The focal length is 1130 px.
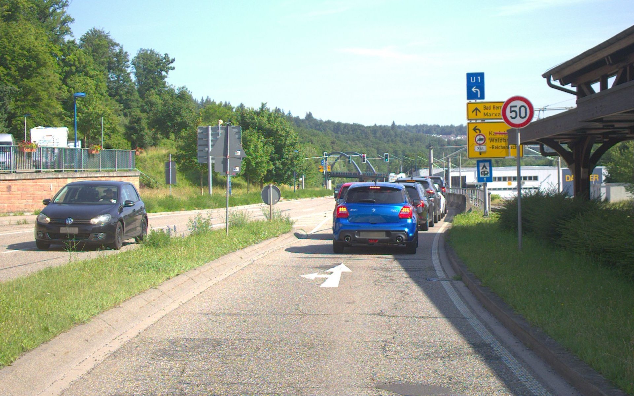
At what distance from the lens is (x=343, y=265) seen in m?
19.4

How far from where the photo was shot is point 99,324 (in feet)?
33.5

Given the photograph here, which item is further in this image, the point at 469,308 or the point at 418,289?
the point at 418,289

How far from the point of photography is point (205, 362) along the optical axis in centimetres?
905

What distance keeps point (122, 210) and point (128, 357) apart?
15.0m

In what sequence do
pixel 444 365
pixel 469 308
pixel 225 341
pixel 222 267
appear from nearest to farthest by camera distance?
1. pixel 444 365
2. pixel 225 341
3. pixel 469 308
4. pixel 222 267

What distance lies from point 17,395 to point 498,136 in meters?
30.3

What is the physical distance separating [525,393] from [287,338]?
3.02 meters

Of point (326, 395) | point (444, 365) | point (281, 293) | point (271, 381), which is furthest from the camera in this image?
point (281, 293)

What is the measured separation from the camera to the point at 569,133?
2739 centimetres

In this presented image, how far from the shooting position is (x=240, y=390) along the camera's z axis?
311 inches

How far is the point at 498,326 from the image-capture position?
1143 centimetres

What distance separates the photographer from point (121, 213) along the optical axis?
2378 centimetres

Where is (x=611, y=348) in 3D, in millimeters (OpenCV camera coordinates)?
(2219, 1153, 8472)

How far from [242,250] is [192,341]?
10.8m

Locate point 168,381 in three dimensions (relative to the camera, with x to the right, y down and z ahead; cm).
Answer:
(-105, 134, 811)

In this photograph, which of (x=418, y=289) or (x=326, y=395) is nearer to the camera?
(x=326, y=395)

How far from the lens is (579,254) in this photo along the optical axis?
19.2 metres

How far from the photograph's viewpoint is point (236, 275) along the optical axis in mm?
17095

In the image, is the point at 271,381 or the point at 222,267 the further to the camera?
the point at 222,267

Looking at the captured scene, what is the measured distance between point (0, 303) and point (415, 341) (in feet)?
13.2

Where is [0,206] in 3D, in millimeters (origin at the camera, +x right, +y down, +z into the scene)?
(-10845, 439, 39022)

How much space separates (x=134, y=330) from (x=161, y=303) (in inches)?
75.8
